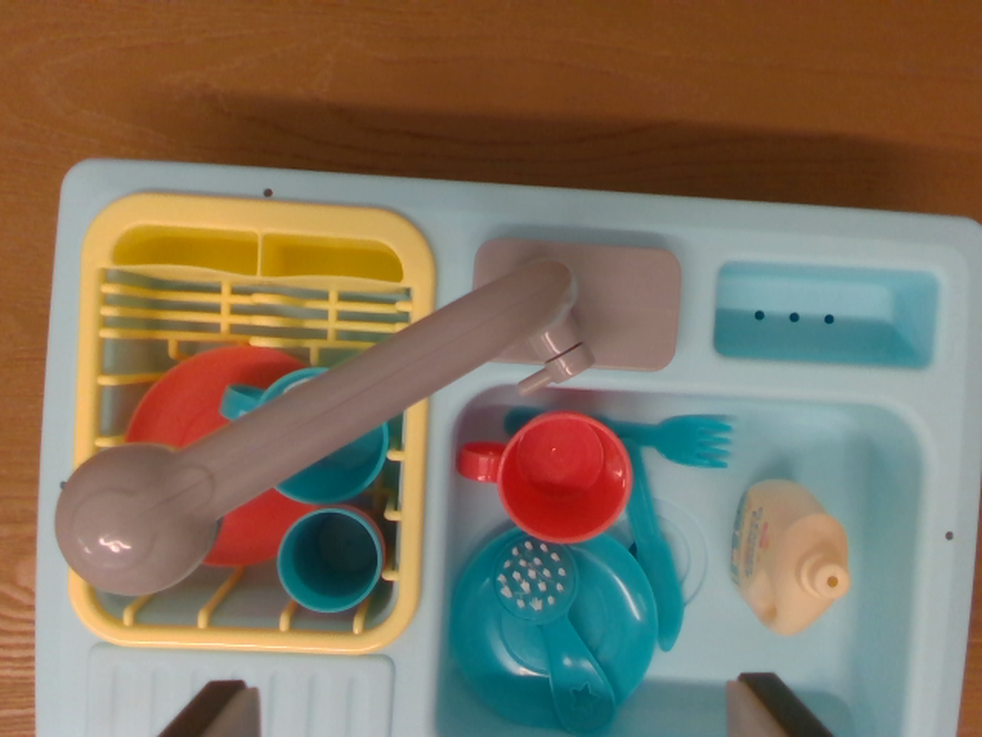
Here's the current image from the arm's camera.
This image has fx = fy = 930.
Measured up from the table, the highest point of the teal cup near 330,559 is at 11.3 centimeters.
